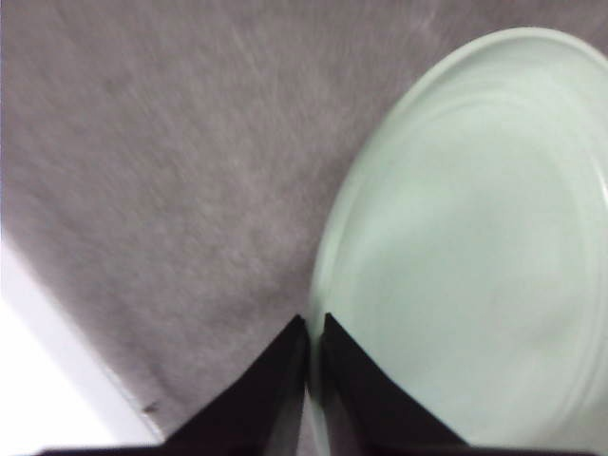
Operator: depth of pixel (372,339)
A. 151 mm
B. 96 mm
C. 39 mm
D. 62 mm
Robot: A
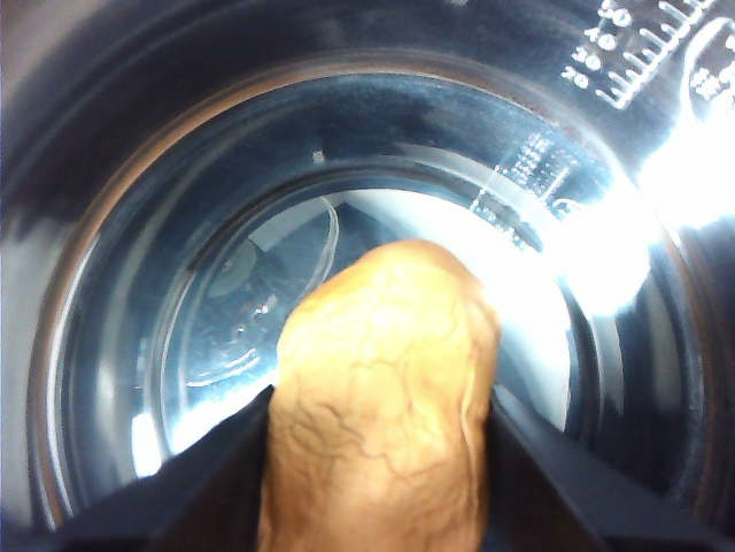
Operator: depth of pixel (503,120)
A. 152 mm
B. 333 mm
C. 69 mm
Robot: A
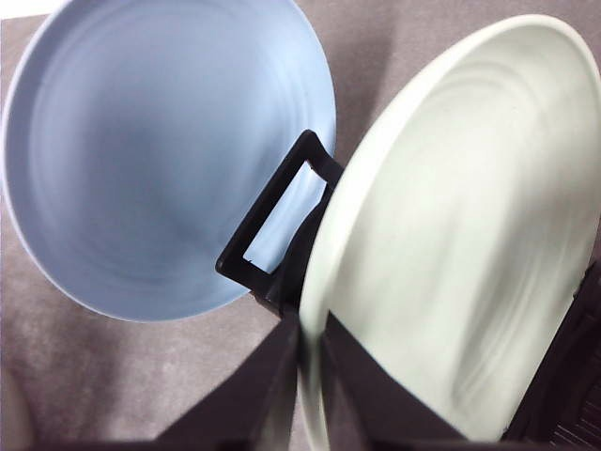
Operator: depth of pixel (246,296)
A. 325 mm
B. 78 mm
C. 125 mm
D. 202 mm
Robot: A
